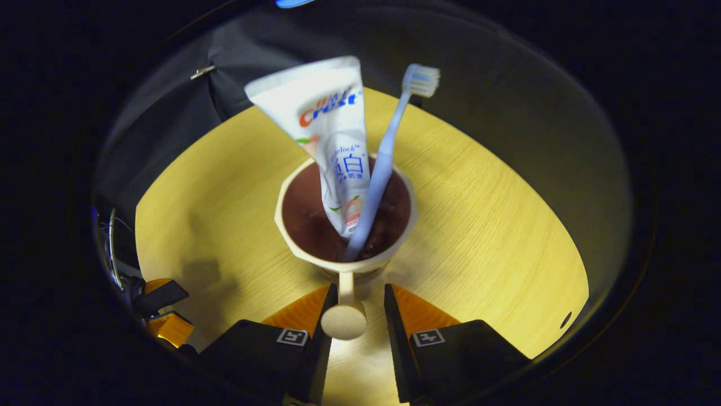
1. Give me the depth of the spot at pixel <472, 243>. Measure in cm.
About 17.9 centimetres
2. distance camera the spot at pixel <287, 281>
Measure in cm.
About 17.1 centimetres
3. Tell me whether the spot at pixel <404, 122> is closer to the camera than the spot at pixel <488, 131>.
Nope
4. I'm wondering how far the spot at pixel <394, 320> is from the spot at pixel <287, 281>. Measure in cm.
About 13.2 centimetres
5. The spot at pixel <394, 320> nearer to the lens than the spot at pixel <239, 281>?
Yep
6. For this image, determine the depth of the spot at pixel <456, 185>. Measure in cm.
About 21.2 centimetres
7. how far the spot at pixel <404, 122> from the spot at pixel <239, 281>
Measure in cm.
About 36.3 centimetres
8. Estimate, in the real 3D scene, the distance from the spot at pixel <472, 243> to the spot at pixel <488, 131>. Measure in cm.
About 18.7 centimetres
